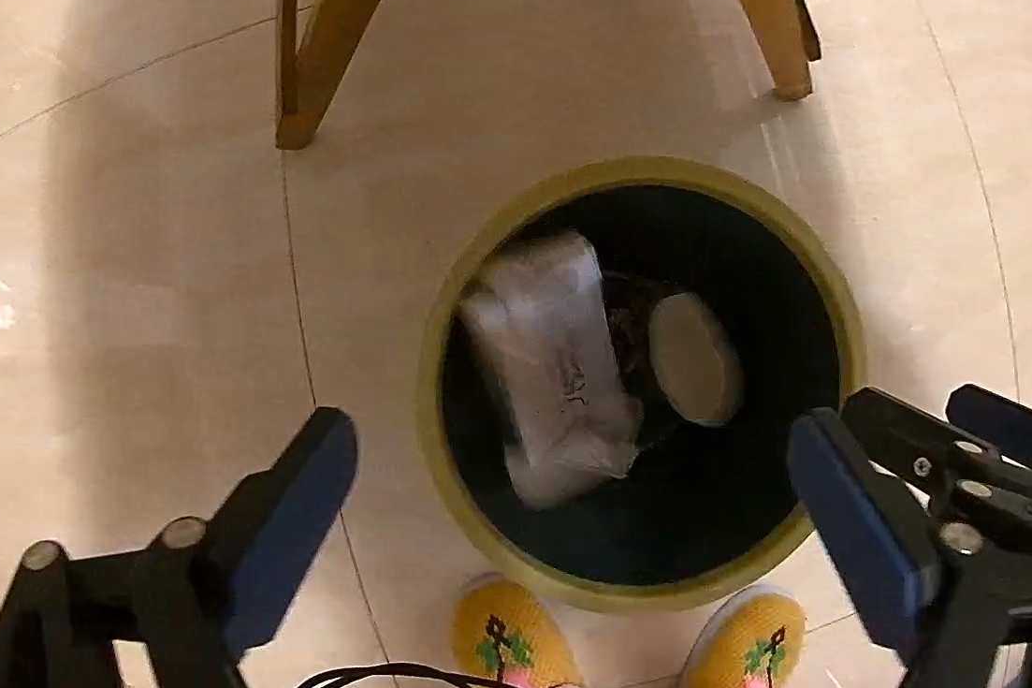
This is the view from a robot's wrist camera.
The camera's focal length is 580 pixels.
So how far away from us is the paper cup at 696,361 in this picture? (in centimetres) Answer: Roughly 40.0 cm
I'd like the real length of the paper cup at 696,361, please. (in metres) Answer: Roughly 0.103 m
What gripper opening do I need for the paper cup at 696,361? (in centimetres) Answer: Roughly 6.1 cm
